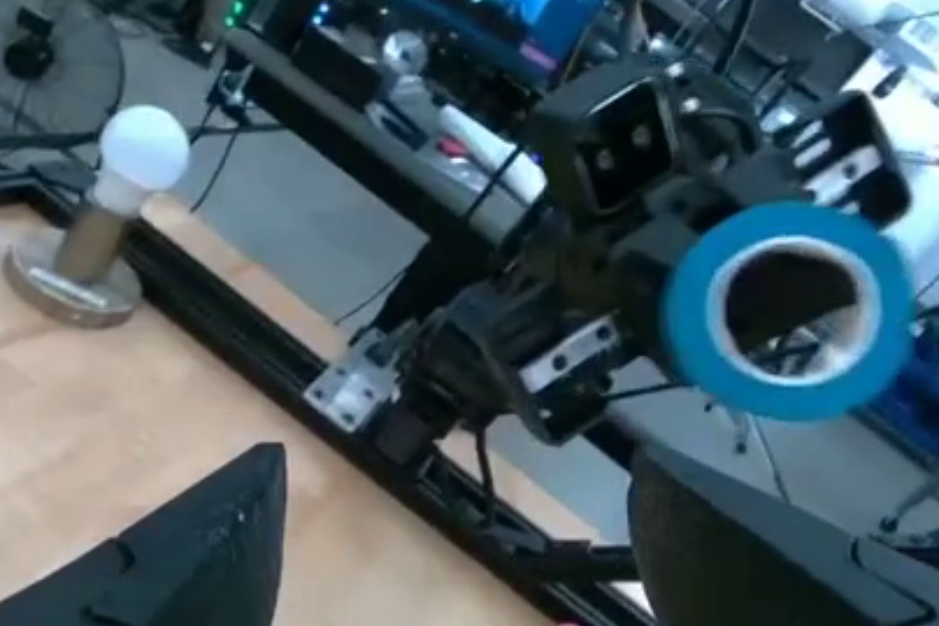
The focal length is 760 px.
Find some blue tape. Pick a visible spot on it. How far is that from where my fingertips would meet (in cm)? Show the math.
Where the fingertips would meet: pixel (452, 467), depth ≈ 11.0 cm
Blue tape: pixel (807, 401), depth ≈ 20.0 cm
Ahead = object depth - fingertip depth = 20.0 - 11.0 = 9.0 cm
Right of the fingertips ≈ 10.4 cm
Down from the fingertips ≈ -0.2 cm
Straight-line distance = √(ahead² + right² + down²) = √(9.0² + 10.4² + (-0.2)²) = 13.8 cm
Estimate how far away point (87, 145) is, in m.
2.51
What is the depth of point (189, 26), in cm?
460.5
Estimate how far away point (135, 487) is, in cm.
44.7
